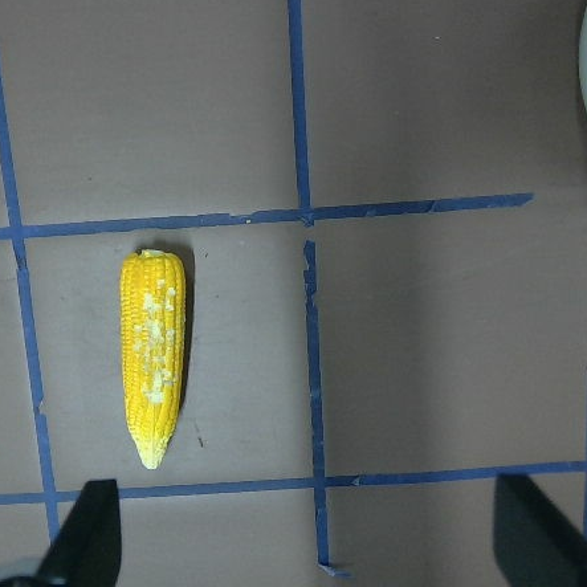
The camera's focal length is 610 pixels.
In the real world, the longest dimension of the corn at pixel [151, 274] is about 7.2 inches.
